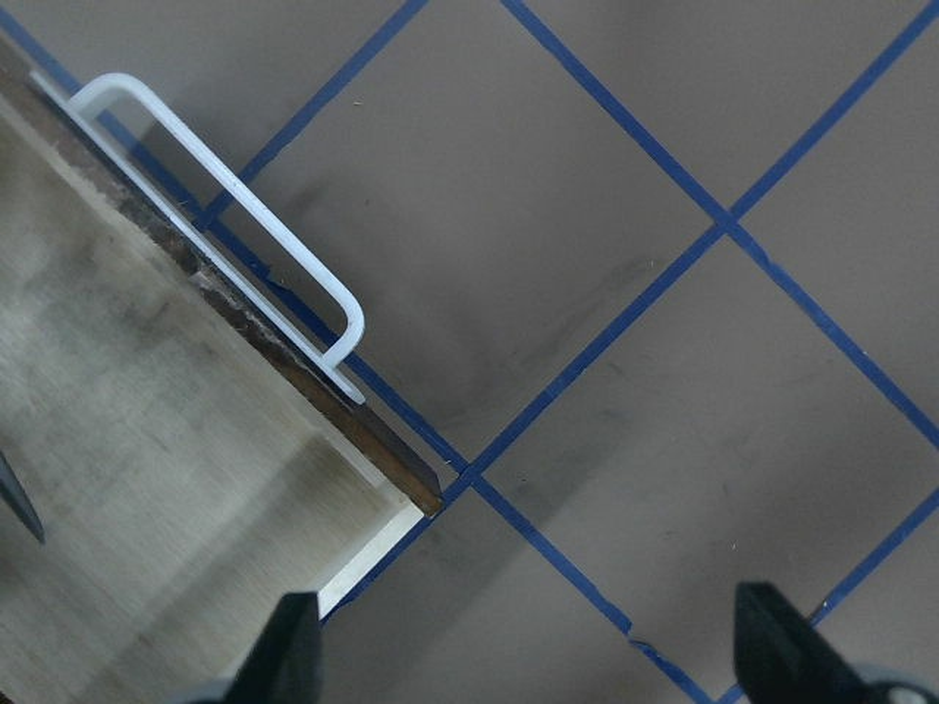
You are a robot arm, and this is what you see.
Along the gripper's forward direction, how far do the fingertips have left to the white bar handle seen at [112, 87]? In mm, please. It's 158 millimeters.
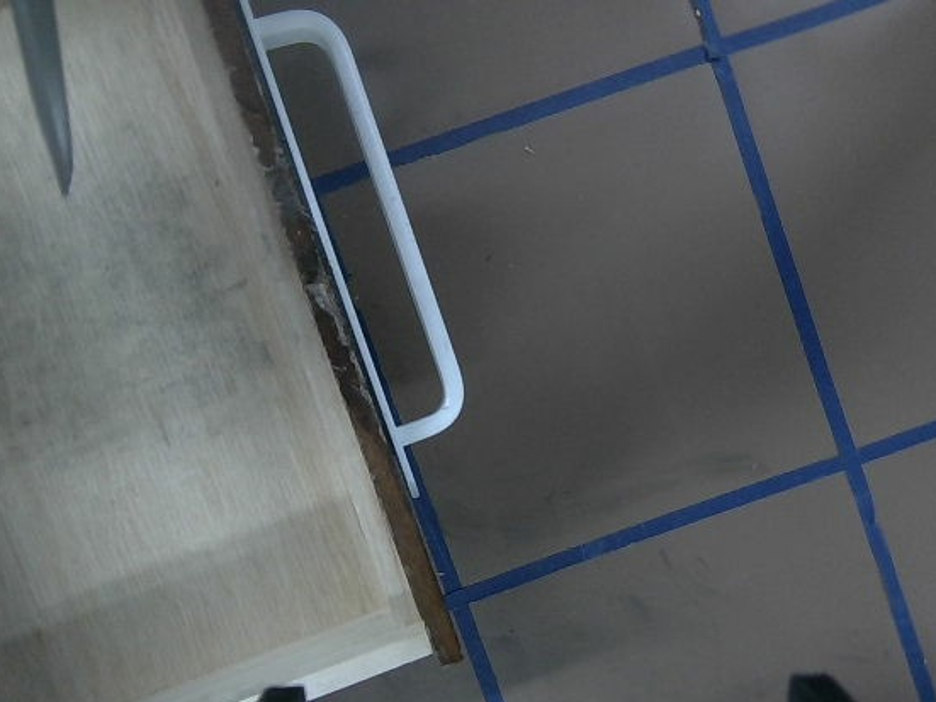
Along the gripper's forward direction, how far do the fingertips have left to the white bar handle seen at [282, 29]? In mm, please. It's 147 millimeters.
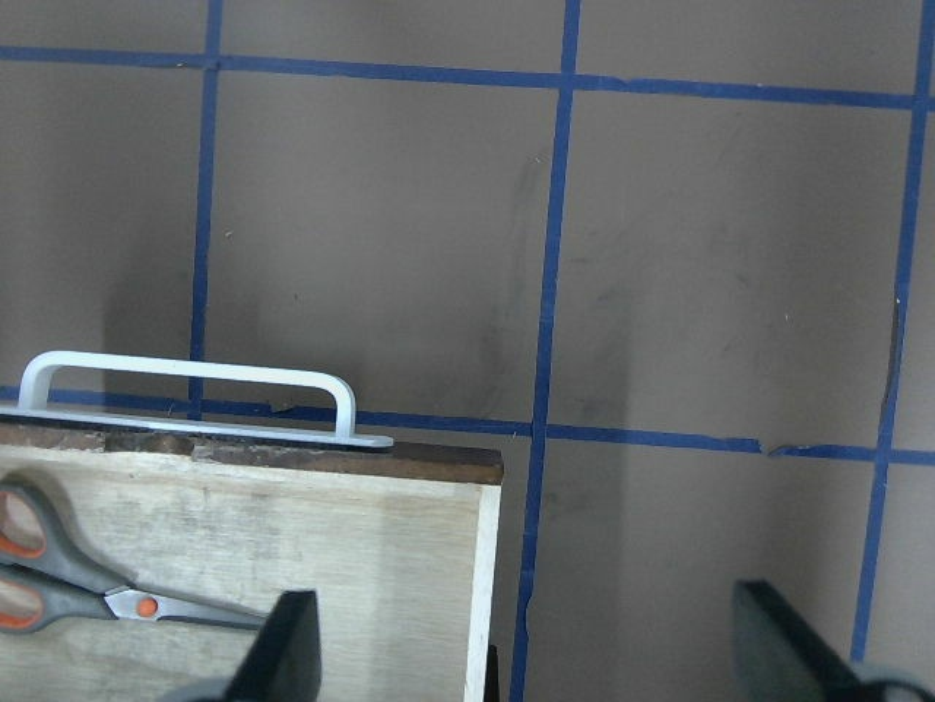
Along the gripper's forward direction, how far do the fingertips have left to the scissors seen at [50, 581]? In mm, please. It's 189 millimeters.
